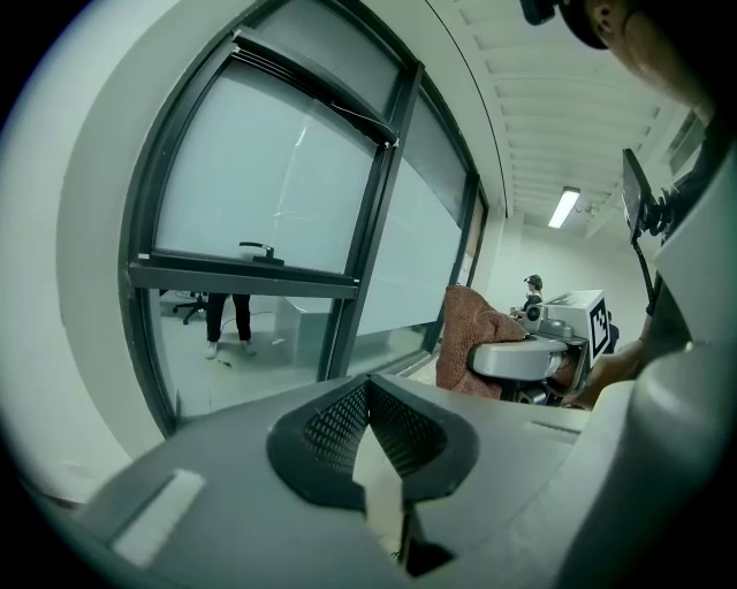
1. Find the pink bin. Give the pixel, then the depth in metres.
I can't see the pink bin here.
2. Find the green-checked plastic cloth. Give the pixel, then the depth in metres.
This image doesn't seem to have a green-checked plastic cloth in it.
3. Give a pixel on the cloth, and its distance along the optical axis in metres.
(472, 342), 0.13 metres
4. How far is the spot at pixel (521, 252) from where the picture was taken?
Roughly 2.51 metres.
5. Depth-wise, the spot at pixel (233, 284) or the spot at pixel (510, 267): which comes first?
The spot at pixel (233, 284) is closer.
